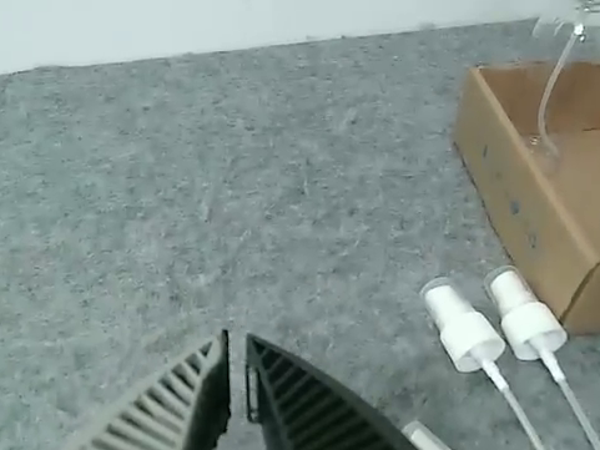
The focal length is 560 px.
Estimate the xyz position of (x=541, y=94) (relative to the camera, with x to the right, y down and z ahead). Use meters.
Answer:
(0.145, -0.078, 0.346)

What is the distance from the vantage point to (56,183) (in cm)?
34.7

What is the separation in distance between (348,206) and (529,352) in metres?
0.13

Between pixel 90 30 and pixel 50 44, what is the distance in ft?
0.11

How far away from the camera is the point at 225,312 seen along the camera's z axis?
0.29 metres

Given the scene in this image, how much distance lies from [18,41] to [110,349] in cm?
30.8

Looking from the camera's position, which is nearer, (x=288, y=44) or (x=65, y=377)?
(x=65, y=377)

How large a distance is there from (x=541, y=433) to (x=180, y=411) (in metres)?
0.21

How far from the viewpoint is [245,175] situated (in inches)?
13.90

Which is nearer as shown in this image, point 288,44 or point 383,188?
point 383,188

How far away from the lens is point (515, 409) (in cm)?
24.6

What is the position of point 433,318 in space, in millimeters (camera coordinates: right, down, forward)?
(67, 47, 282)

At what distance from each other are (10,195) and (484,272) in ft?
0.93

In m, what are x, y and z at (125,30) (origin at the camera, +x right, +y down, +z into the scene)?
(-0.141, -0.157, 0.464)

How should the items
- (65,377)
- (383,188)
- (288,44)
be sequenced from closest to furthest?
(65,377), (383,188), (288,44)

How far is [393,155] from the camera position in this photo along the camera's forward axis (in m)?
0.37

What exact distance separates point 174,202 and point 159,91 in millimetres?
119

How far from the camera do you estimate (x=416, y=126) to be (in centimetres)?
39.0

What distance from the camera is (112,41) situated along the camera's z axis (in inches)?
18.41

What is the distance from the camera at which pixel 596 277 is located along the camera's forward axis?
24.7cm

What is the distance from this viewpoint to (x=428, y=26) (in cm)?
51.3

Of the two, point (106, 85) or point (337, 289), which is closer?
point (337, 289)

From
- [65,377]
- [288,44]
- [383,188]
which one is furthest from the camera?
[288,44]
